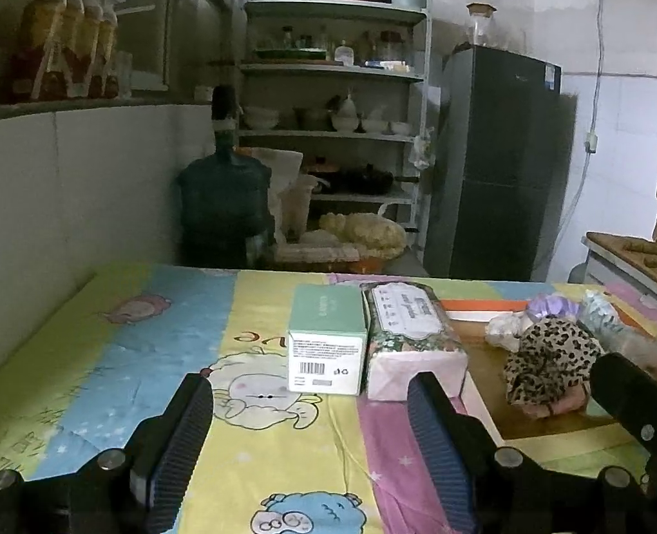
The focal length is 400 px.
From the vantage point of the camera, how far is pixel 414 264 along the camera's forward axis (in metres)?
1.43

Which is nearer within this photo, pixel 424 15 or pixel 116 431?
pixel 116 431

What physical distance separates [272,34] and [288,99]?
42.8cm

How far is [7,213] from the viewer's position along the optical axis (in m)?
0.34

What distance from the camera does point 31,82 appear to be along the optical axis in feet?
1.16

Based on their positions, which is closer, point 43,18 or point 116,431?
point 116,431

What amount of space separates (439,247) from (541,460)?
207.4cm

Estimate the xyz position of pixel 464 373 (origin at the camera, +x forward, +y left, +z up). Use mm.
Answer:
(320, -119, -92)

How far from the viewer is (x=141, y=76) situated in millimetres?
938

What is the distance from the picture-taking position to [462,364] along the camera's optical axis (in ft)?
1.04

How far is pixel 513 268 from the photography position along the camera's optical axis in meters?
2.20

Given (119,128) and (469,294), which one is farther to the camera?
(119,128)

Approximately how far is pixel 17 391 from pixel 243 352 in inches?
9.70

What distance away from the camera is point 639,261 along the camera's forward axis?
0.96 m

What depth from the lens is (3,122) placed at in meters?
0.31

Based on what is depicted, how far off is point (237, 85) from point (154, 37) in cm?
90.0

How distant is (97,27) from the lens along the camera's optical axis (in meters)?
0.47

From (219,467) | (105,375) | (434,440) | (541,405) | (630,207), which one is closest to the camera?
(434,440)

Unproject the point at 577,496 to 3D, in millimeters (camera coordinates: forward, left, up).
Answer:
(62, -55, -49)

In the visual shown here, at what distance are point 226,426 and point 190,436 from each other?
220mm

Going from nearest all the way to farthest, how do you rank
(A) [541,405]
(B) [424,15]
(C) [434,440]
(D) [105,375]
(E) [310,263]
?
(C) [434,440]
(A) [541,405]
(D) [105,375]
(E) [310,263]
(B) [424,15]

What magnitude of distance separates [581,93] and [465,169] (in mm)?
922

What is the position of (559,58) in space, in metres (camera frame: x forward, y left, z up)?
(1.911, -1.454, 1.308)
